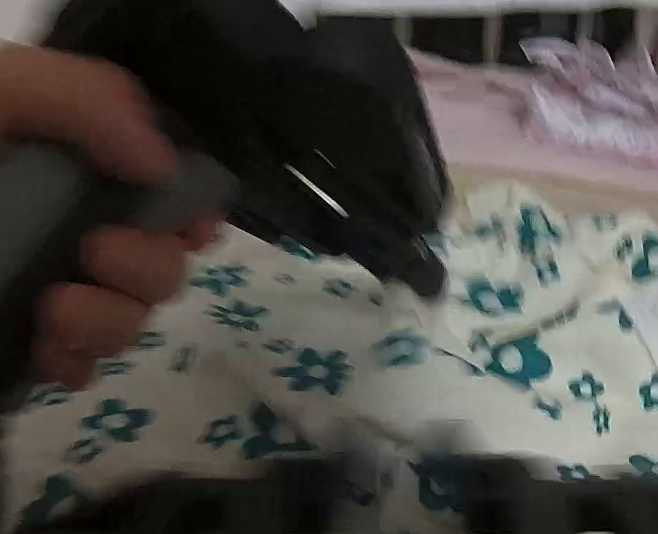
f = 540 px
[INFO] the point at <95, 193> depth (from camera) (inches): 5.0
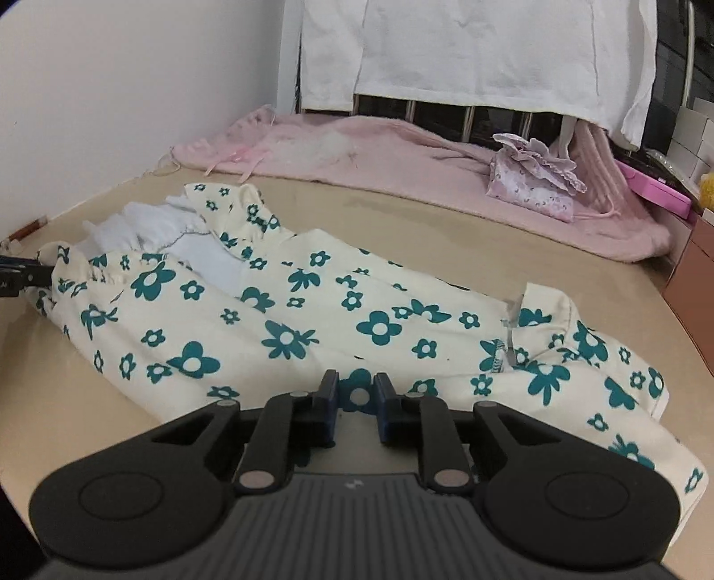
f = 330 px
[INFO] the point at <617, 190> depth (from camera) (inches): 17.1
